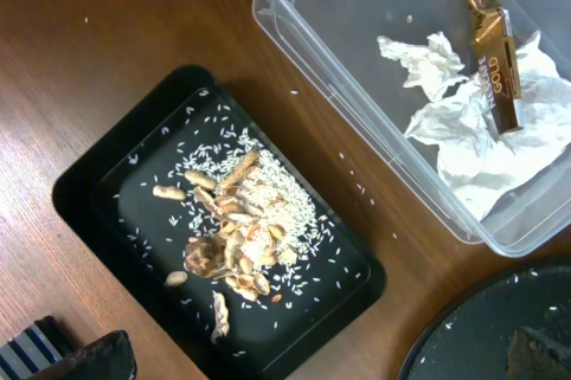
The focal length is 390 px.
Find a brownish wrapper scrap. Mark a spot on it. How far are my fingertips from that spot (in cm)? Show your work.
Where the fingertips would meet: pixel (320, 350), depth ≈ 9.5 cm
Brownish wrapper scrap: pixel (493, 33), depth ≈ 33.5 cm
Ahead = object depth - fingertip depth = 33.5 - 9.5 = 24.0 cm
Right of the fingertips ≈ 14.9 cm
Down from the fingertips ≈ -19.3 cm
Straight-line distance = √(ahead² + right² + down²) = √(24.0² + 14.9² + (-19.3)²) = 34.2 cm
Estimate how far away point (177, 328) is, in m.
0.362
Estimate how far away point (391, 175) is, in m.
0.379
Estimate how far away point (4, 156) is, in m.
0.379
